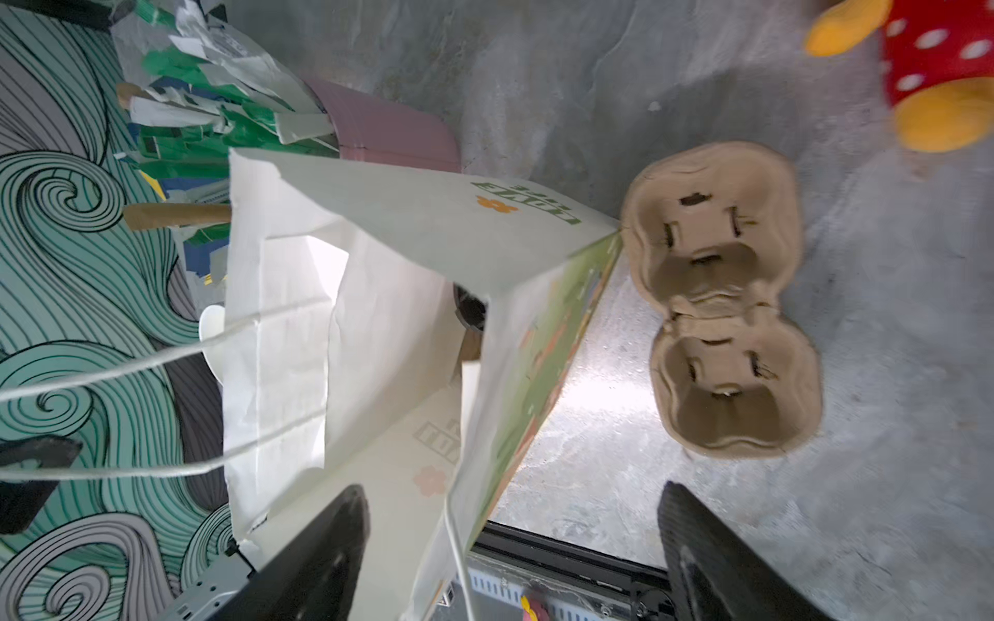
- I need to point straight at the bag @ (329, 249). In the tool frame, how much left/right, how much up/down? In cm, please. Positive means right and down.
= [-9, -3]
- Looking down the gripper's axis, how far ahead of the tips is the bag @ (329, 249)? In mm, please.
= 106
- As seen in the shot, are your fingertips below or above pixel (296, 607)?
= above
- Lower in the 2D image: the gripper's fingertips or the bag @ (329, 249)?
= the gripper's fingertips
